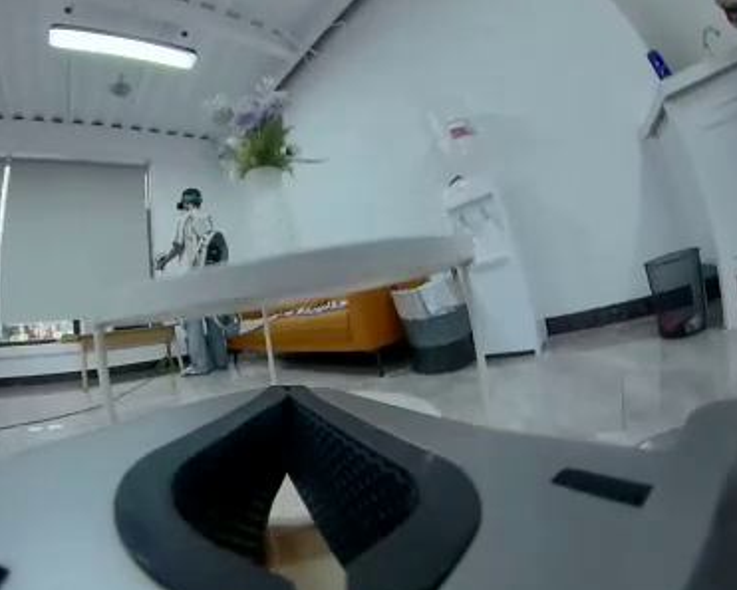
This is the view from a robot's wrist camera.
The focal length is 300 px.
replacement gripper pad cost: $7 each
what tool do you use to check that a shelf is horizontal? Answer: A spirit level
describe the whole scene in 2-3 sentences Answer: The gripper's grey body with a black-rimmed opening fills the foreground, facing a white table with a white vase of purple and green flowers on it. Behind it are an orange sofa, a two-tone bin, a white water dispenser and a smaller dark bin along a white wall. On the left a person in a dark cap stands near a window with its blind mostly down.
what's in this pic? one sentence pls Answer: A wide-angle view from a gripper of a bright room with a white table, a vase of flowers, an orange sofa, a water dispenser and a person standing in the background.
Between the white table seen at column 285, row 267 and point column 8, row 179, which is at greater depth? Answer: Point column 8, row 179
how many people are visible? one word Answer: One
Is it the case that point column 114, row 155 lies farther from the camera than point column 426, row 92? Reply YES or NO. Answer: YES
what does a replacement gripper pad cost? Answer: $7 each
